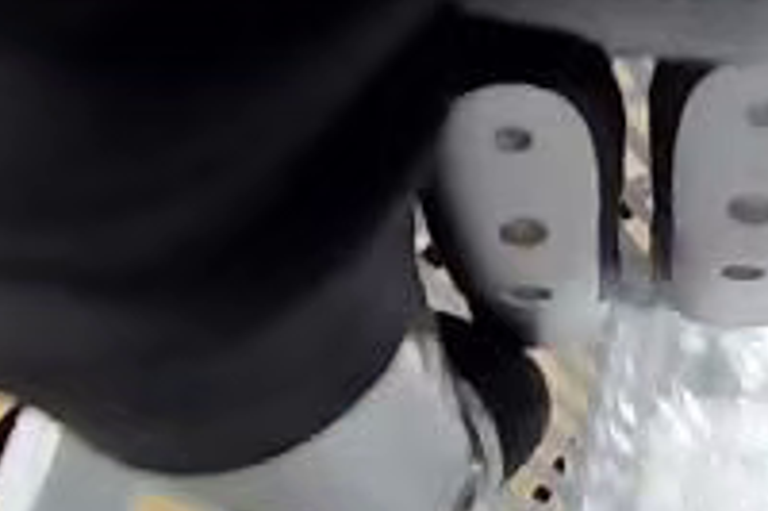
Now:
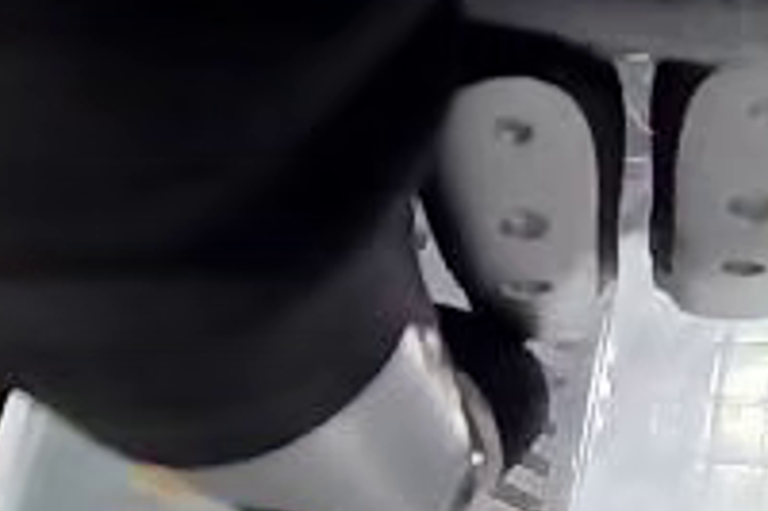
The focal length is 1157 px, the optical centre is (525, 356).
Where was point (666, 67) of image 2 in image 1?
on the gripper
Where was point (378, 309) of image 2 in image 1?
on the gripper
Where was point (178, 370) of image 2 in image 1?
on the gripper
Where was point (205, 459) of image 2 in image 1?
on the gripper
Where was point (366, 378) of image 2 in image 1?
on the gripper
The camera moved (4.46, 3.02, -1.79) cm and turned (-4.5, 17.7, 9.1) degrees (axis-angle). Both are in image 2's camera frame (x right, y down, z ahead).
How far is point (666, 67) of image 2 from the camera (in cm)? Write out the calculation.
In image 1: it moves with the camera, so can't triangulate
Depth ≈ 9.1 cm
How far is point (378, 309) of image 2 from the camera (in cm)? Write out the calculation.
In image 1: it moves with the camera, so can't triangulate
Depth ≈ 7.8 cm
